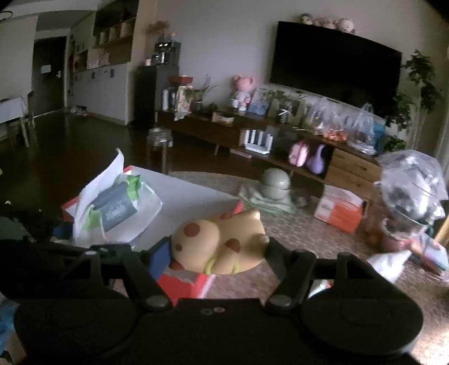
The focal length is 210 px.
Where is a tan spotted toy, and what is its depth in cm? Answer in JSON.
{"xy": [226, 242], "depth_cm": 13.2}
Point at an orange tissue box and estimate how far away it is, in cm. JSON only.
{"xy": [339, 207], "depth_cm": 50.1}
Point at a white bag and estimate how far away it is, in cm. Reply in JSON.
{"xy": [116, 207], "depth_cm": 20.0}
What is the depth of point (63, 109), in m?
3.71
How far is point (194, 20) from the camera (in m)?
1.93
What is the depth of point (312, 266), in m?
0.08
